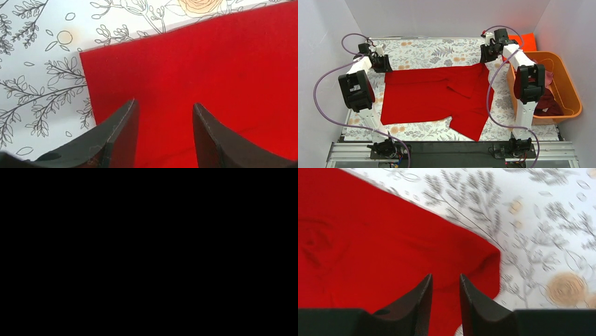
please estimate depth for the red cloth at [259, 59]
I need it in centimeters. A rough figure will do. About 21 cm
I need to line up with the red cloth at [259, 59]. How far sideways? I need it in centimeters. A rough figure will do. 7 cm to the right
